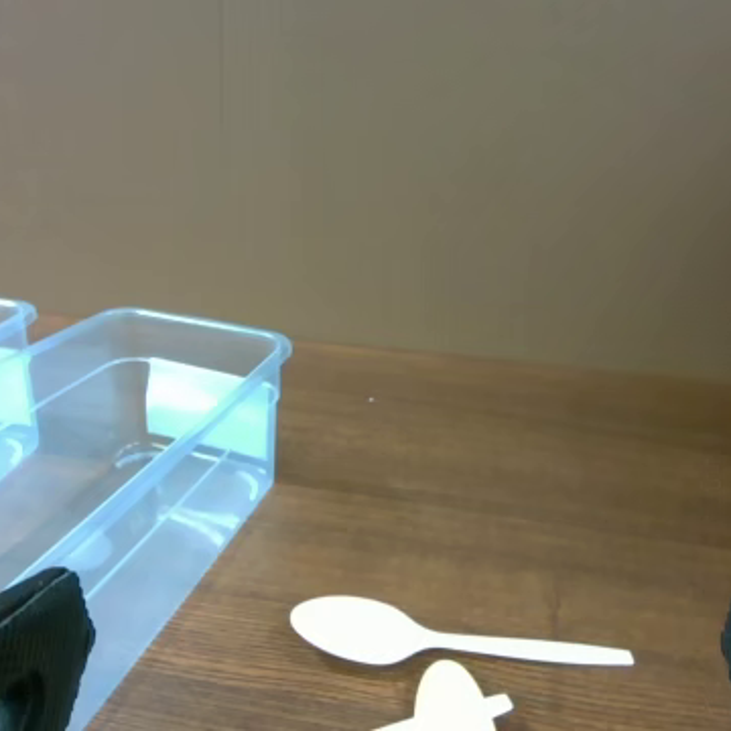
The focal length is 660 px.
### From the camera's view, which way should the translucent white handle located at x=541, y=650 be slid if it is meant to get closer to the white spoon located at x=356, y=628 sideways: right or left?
Left

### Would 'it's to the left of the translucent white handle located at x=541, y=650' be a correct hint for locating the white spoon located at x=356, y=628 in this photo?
Yes

